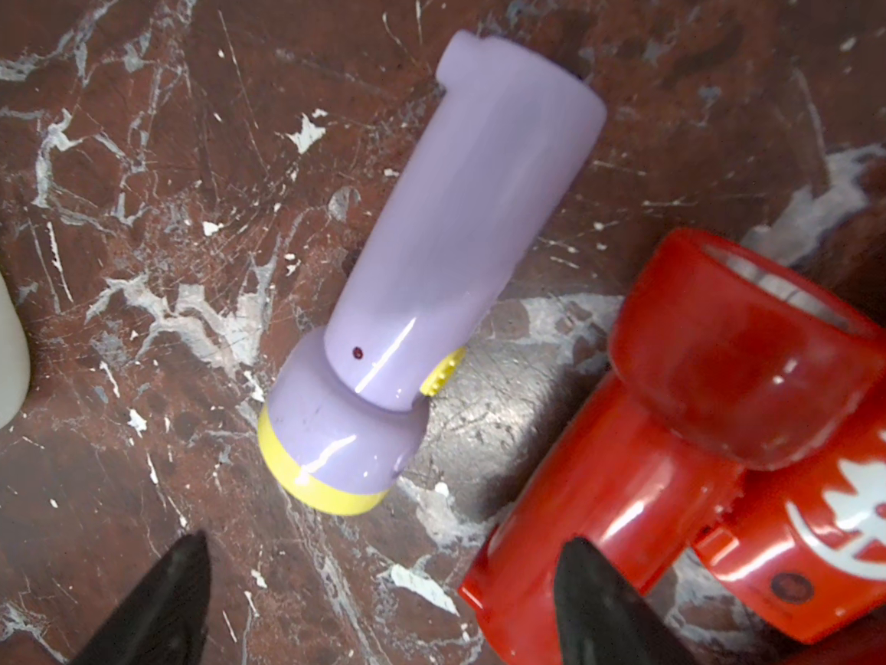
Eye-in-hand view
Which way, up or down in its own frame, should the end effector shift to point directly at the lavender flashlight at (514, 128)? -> up
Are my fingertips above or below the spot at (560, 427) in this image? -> below
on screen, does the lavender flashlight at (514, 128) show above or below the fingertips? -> above
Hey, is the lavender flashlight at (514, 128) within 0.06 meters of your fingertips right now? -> no
